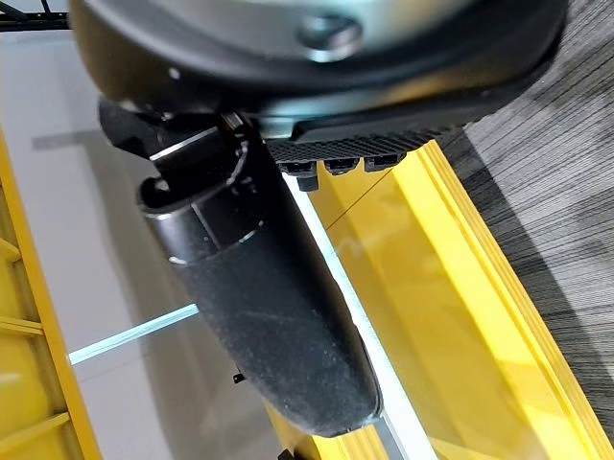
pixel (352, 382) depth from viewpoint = 7.4 cm
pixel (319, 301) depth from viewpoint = 7.0 cm
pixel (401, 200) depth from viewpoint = 64.5 cm
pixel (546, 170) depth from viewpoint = 57.2 cm
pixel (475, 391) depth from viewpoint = 62.7 cm
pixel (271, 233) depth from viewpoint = 6.2 cm
